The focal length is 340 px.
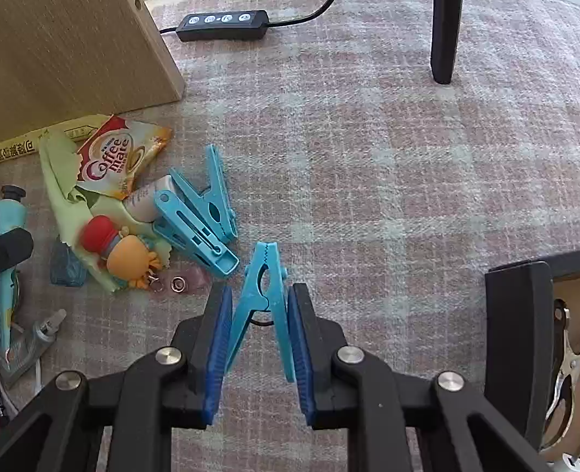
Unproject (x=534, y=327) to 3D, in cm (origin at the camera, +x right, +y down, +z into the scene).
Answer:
(9.9, 3.9, 10.5)

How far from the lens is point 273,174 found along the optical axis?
180 mm

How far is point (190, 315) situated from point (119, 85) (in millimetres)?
149

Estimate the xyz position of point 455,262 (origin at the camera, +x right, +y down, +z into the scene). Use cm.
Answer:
(8.6, 1.5, 15.9)

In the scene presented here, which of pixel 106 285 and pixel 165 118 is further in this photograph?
pixel 165 118

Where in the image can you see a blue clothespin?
[264, 294]

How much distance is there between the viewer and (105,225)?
160 mm

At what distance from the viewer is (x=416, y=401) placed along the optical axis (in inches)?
2.69

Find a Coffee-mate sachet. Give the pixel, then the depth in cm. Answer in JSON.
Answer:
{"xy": [117, 162], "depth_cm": 18.4}

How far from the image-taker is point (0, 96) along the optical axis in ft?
0.535

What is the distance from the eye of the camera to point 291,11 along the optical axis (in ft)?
0.661

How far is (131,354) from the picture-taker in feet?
0.566

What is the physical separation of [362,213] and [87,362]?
0.189 meters

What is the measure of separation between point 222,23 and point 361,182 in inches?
5.58

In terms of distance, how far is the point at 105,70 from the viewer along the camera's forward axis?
0.538 ft

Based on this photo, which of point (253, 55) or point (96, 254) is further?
point (253, 55)

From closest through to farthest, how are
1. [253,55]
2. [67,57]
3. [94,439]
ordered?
[94,439] → [67,57] → [253,55]

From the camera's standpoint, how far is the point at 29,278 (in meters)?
0.192

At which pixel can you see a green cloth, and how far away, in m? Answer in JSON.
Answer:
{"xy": [68, 189], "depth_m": 0.162}

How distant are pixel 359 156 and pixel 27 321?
25.6 cm

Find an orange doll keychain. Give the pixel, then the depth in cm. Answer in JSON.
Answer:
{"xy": [128, 256], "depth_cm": 16.5}
